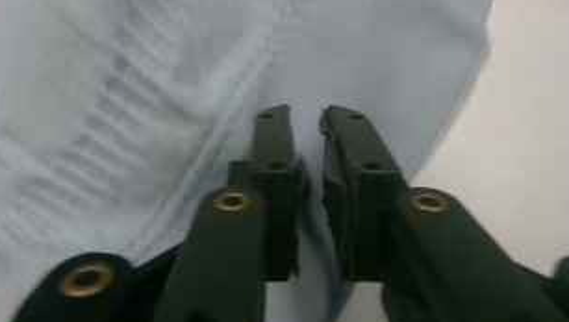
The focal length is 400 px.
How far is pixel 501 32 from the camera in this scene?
0.495 ft

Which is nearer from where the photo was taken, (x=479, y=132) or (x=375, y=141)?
(x=375, y=141)

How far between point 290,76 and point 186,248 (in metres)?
0.08

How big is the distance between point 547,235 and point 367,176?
8.2cm

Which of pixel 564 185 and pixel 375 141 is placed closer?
pixel 375 141

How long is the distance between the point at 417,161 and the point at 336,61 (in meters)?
0.04

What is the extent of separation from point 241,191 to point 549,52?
0.432 feet

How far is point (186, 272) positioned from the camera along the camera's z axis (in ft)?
0.19

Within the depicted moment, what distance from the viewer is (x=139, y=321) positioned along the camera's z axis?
0.06m

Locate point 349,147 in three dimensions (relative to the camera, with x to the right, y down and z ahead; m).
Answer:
(0.015, -0.003, 0.091)

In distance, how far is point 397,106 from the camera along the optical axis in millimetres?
134

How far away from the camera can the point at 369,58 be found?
13.5 cm

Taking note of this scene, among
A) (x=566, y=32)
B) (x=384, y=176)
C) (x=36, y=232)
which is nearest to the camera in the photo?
(x=384, y=176)

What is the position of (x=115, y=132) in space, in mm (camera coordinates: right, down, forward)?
(-56, -10, 133)

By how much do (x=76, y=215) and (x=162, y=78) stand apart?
5.3 centimetres

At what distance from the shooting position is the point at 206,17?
14.2 cm

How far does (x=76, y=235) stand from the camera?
0.12m

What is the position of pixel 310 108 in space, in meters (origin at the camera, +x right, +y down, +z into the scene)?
(0.008, -0.017, 0.132)

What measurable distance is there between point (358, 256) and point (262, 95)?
2.65 inches

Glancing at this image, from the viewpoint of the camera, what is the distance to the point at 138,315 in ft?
0.20

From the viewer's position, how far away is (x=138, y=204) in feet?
0.42

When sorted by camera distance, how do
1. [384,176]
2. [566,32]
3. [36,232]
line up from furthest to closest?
[566,32] → [36,232] → [384,176]
